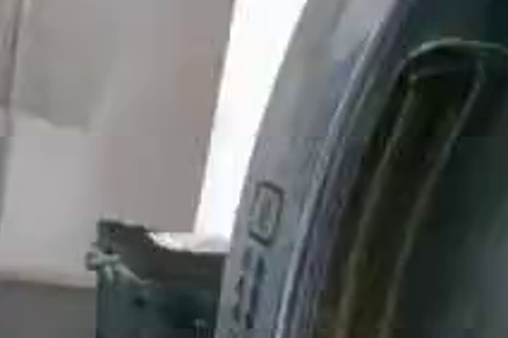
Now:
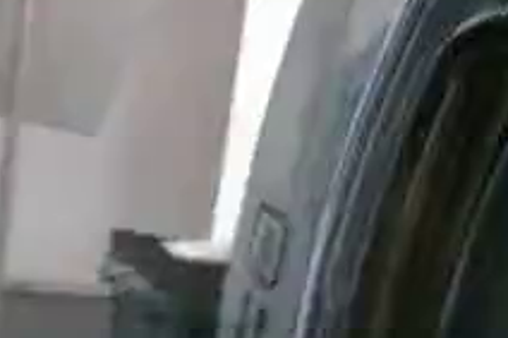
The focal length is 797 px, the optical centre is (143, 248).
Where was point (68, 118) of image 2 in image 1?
[61, 111]
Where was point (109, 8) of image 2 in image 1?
[104, 5]
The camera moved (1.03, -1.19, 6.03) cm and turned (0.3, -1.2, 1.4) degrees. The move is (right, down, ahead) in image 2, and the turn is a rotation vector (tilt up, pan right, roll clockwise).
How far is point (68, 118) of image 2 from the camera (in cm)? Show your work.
Match in image 1: (61, 111)
Lens distortion: small
Without the rotation = (61, 111) rotated by (-0.3, 1.2, -1.4) degrees = (75, 117)
Shift in x = 75 − 68 = 7 px, too small to triangulate
Depth ≈ 158.8 cm
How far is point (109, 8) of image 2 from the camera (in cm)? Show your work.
Match in image 1: (104, 5)
Lens distortion: small
Without the rotation = (104, 5) rotated by (-0.3, 1.2, -1.4) degrees = (115, 11)
Shift in x = 115 − 109 = 6 px, too small to triangulate
Depth ≈ 150.5 cm
